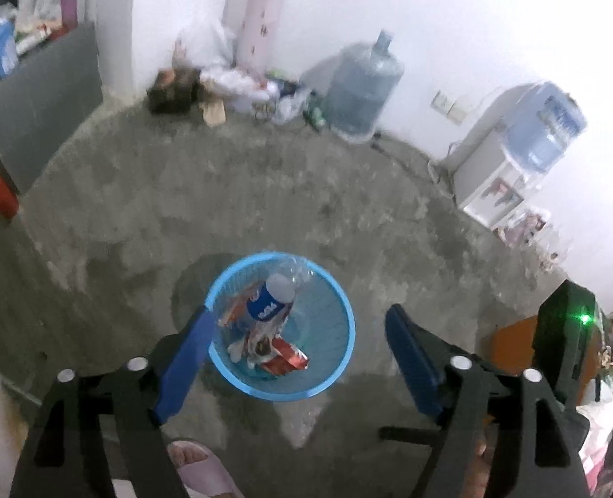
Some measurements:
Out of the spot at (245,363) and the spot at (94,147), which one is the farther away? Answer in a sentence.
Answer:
Out of the spot at (245,363) and the spot at (94,147), the one further from the camera is the spot at (94,147).
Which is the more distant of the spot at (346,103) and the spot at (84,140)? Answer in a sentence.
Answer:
Between the spot at (84,140) and the spot at (346,103), the one that lies farther from the camera is the spot at (346,103).
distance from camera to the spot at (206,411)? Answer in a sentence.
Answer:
Seen from the camera, the spot at (206,411) lies at a depth of 49.3 centimeters.
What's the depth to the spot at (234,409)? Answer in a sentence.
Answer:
As far as I can tell, the spot at (234,409) is 51.5 centimeters from the camera.
